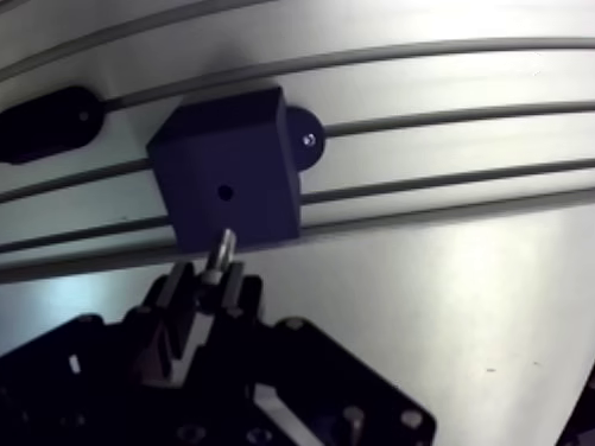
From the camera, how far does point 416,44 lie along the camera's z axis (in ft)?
0.918

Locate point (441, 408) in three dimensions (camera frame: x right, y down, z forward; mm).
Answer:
(162, 208, 463)

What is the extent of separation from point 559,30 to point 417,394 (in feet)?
1.229

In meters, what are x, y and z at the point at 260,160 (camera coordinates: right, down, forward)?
(-0.020, -0.034, 0.245)

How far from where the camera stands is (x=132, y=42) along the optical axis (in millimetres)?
272

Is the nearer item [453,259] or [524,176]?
[524,176]

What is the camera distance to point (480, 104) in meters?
0.294

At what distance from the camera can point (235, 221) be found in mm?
265

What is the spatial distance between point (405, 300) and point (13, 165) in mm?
341

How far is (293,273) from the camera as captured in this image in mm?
366

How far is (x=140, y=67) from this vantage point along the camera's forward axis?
0.282 meters

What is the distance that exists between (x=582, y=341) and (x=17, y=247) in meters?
0.579

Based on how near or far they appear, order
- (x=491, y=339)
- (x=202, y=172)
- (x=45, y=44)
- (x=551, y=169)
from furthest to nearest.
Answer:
(x=491, y=339), (x=551, y=169), (x=45, y=44), (x=202, y=172)

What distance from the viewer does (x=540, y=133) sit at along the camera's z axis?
0.997 ft

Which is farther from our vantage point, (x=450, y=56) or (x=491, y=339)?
(x=491, y=339)

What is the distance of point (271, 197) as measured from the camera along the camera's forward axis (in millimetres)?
257

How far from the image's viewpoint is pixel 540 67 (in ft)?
0.909

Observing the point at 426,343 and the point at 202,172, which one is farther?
the point at 426,343

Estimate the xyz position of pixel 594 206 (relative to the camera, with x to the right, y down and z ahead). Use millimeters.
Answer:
(250, -15, 324)

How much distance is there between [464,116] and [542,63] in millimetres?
72

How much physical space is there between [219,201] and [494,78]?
203 millimetres

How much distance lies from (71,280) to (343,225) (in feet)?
0.790

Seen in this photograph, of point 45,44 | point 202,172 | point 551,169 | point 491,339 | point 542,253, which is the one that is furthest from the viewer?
point 491,339
